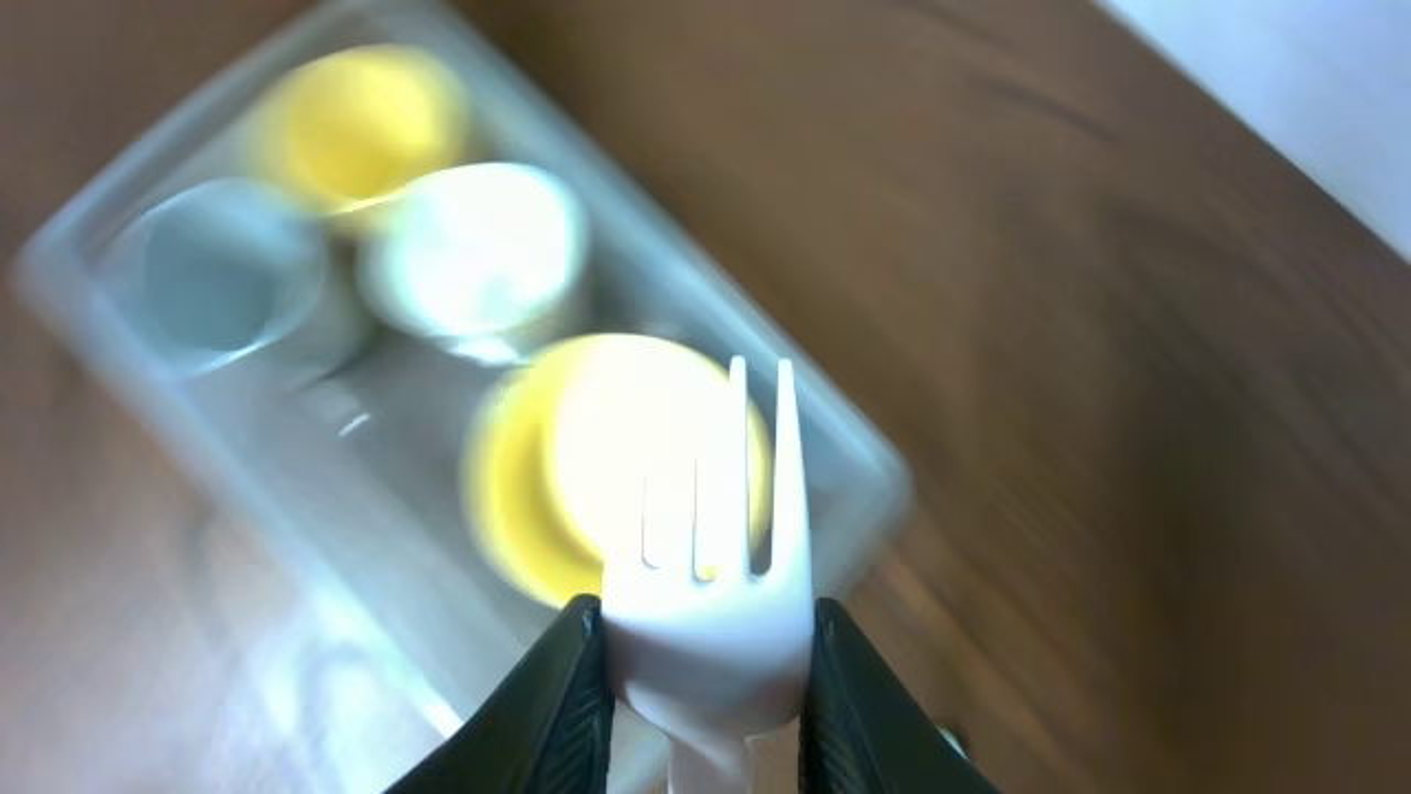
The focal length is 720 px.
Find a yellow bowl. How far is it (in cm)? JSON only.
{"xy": [561, 420], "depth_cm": 32.9}
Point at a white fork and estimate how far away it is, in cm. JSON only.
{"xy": [708, 638], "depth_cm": 8.9}
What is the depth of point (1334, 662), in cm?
35.6
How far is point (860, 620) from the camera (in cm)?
35.7
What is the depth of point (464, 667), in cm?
34.8
